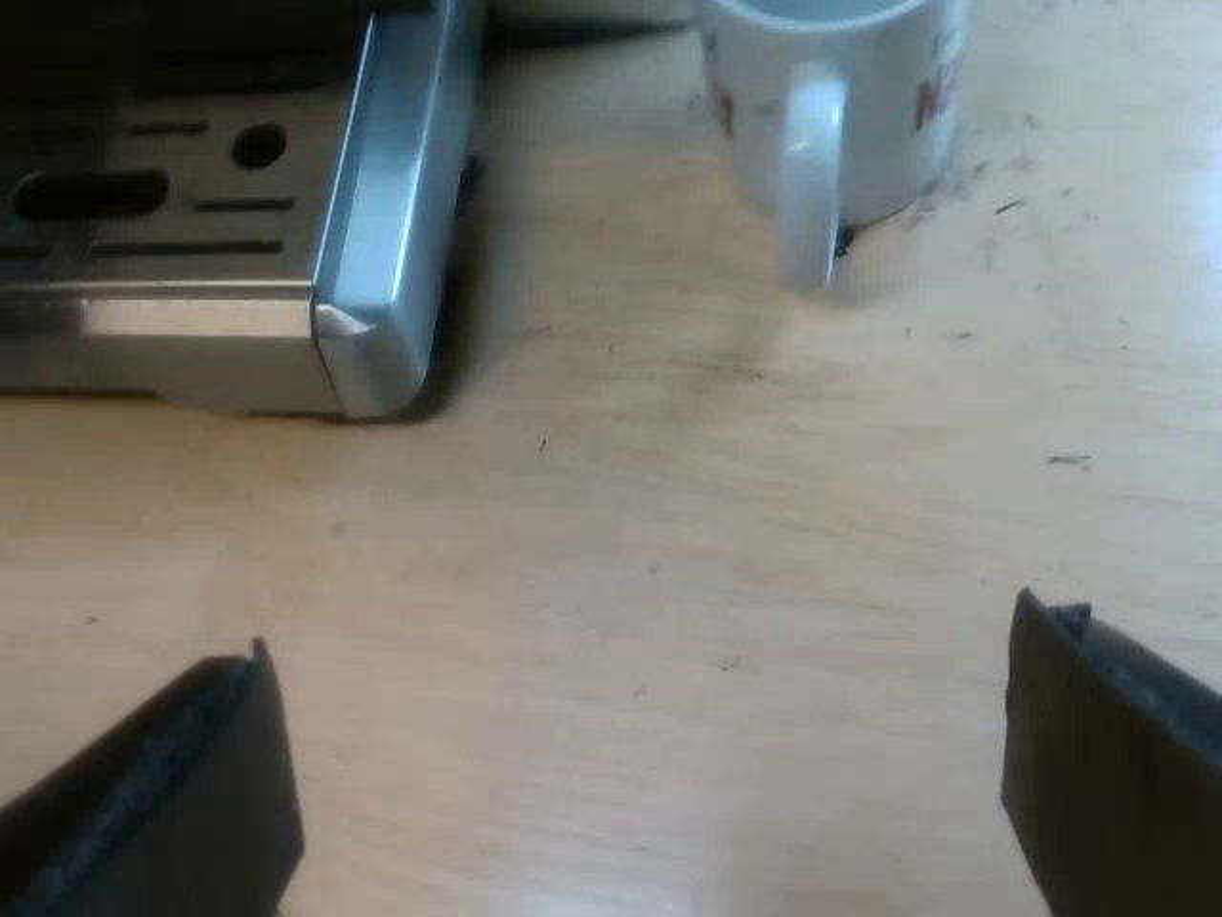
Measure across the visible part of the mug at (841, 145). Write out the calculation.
Actual size ~ 7.4 cm
Edges: (730, 145), (949, 145)
Size in pixels = 949 - 730 = 219 px
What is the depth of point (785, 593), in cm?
35.2
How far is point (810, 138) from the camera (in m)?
0.319
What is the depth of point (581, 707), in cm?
34.7
